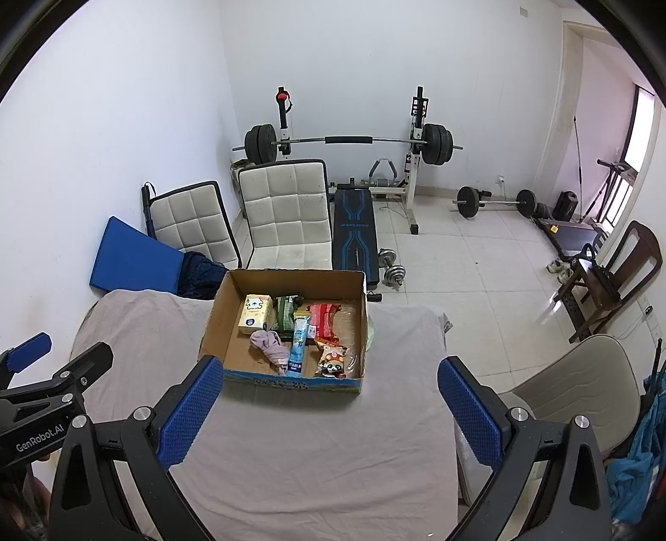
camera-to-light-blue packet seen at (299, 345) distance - 525 millimetres
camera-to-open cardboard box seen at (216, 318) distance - 520 millimetres
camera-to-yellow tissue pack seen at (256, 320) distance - 555 millimetres
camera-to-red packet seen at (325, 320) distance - 560 millimetres
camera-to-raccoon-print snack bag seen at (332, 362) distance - 483 millimetres
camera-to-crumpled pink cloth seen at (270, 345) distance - 517 millimetres
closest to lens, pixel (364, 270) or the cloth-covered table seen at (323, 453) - The cloth-covered table seen at (323, 453)
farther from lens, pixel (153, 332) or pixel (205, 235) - Pixel (205, 235)
